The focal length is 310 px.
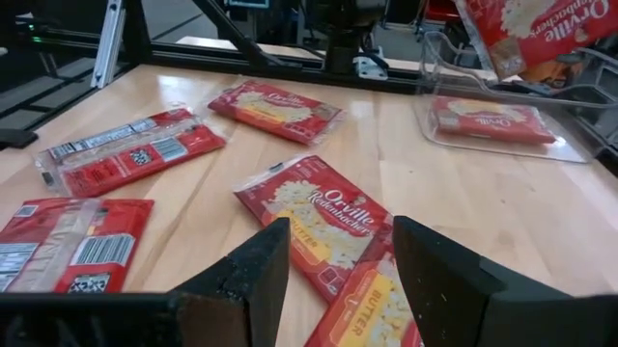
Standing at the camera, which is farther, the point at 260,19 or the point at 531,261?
the point at 260,19

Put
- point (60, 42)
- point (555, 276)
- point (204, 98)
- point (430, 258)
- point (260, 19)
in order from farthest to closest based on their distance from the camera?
point (260, 19) > point (60, 42) > point (204, 98) > point (555, 276) > point (430, 258)

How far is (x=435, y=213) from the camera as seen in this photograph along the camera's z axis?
12.36 inches

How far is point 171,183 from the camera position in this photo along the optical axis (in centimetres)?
31.7

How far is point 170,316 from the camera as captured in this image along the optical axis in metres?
0.035

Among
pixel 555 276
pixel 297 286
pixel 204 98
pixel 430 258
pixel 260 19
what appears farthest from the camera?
pixel 260 19

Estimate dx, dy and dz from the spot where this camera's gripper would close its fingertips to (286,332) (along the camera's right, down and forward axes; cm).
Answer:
(-2.7, 8.8, 10.2)

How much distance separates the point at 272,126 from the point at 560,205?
0.342 metres

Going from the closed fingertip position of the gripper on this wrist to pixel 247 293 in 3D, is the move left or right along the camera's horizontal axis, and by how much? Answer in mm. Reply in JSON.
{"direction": "left", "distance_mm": 22}

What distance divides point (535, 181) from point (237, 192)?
1.136 feet

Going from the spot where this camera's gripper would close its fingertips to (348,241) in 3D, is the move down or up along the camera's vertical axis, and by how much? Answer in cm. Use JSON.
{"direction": "down", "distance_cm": 3.7}

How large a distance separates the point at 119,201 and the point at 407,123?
376mm

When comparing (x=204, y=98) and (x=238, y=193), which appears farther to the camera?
(x=204, y=98)

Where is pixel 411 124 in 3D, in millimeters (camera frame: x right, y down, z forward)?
(148, -74, 456)

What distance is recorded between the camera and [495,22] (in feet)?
1.154

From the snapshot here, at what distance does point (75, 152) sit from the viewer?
0.324m

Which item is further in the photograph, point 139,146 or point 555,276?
point 139,146

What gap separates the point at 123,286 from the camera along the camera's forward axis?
226 millimetres

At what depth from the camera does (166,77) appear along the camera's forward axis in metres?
0.519

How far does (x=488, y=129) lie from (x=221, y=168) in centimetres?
34.0

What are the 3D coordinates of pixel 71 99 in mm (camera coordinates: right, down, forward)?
(-335, -106, 433)

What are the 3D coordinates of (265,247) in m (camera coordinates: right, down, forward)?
(-0.011, 0.018, 0.079)

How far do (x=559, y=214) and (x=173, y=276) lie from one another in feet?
1.248

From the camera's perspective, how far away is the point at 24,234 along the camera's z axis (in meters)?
0.239

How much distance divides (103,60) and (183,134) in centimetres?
24.5

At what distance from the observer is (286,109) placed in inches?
16.97

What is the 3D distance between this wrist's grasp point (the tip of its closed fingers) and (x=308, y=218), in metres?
0.169
